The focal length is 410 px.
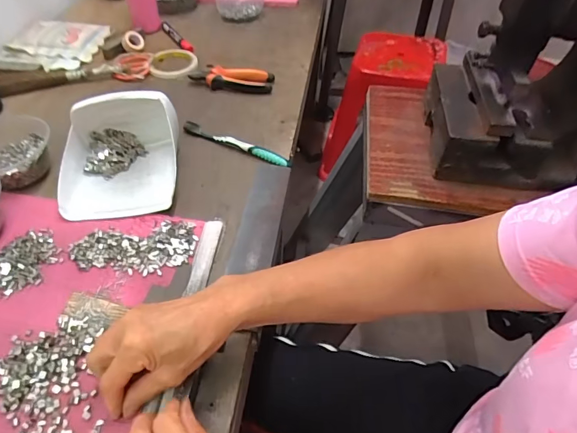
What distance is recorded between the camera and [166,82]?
0.725 metres

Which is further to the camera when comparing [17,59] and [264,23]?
[264,23]

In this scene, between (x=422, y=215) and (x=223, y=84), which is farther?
(x=223, y=84)

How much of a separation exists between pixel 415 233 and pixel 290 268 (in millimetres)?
129

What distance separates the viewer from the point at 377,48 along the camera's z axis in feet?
4.578

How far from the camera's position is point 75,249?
0.457m

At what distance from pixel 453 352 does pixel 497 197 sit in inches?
14.79

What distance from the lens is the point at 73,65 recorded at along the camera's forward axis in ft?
2.464

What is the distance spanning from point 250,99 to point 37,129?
0.338 m

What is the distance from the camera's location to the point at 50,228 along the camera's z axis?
47.6 centimetres

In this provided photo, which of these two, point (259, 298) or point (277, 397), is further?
point (277, 397)

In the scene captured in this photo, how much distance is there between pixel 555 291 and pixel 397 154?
1.242 ft

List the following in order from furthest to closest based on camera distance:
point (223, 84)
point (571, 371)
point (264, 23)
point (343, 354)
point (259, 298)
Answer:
point (264, 23) → point (223, 84) → point (343, 354) → point (259, 298) → point (571, 371)

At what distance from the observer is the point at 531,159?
0.598 metres

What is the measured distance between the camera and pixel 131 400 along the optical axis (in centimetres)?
34.3

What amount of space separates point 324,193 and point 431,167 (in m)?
0.398

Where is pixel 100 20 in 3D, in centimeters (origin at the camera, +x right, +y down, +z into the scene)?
(-48.3, -50.5, 98.3)

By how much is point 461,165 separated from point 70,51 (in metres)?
0.737

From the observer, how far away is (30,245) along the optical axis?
0.452m

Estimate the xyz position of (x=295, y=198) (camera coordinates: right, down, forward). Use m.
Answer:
(0.020, -0.071, 1.496)

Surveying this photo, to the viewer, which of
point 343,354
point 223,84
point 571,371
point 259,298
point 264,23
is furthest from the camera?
point 264,23

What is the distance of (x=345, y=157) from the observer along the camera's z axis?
91.6cm

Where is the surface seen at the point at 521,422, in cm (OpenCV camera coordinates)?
(16.1, 14.4, 32.1)
